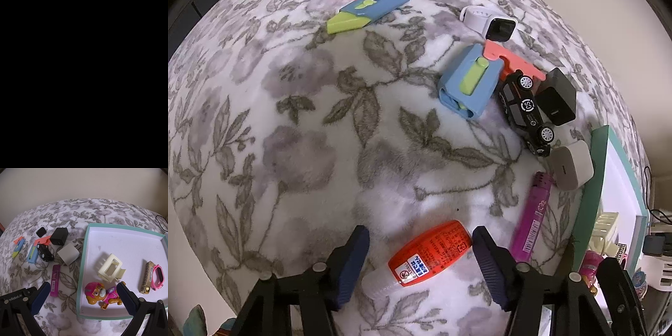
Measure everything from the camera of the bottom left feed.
(1) How far apart are the purple lead case near (55, 278) and the pup toy near (100, 295) in real space, point to point?
A) 465 mm
B) 227 mm
C) 954 mm
D) 111 mm
Solution: D) 111 mm
(2) How far into the scene is the pup toy near (100, 295), counting from the camera?
A) 187 mm
B) 78 mm
C) 51 mm
D) 121 mm
Solution: D) 121 mm
(3) Depth of the gold bar near (146, 277) from the viewer?
A) 623 mm
B) 132 mm
C) 287 mm
Solution: B) 132 mm
(4) In this picture, how far from the camera is the purple lead case near (55, 278)?
A) 171 mm
B) 1135 mm
C) 604 mm
D) 322 mm
Solution: A) 171 mm
(5) Work out how far the spot at (40, 230) is from the gold bar near (146, 277).
A) 720 mm
B) 352 mm
C) 503 mm
Solution: B) 352 mm
